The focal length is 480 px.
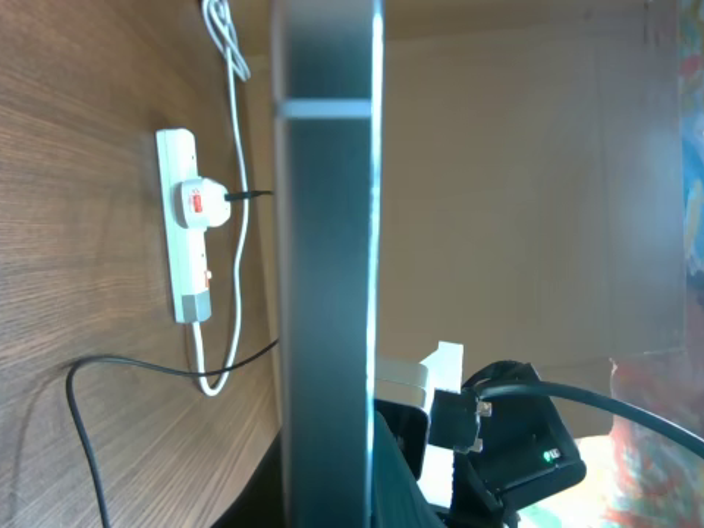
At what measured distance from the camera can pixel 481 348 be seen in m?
0.907

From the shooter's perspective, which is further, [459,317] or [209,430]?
[459,317]

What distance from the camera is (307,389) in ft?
0.184

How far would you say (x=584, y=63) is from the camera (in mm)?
848

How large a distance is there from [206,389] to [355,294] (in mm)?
544

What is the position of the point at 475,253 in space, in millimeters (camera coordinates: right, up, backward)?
(229, 20, -885)

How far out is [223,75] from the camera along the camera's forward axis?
745mm

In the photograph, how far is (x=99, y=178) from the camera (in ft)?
1.218

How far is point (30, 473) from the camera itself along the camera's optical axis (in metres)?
0.273

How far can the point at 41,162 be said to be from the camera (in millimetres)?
304

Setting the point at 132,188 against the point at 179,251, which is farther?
the point at 179,251

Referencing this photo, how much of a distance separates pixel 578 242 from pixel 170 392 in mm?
750

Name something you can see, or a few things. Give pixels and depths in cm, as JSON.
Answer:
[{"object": "red-marked switch", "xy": [209, 275], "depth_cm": 52.9}]

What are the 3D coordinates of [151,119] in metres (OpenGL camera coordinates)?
(-0.202, 0.146, -0.474)

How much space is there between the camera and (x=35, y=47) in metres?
0.307

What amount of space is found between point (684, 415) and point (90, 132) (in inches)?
119.72

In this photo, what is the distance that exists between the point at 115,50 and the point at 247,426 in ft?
1.742

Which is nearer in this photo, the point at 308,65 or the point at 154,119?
the point at 308,65
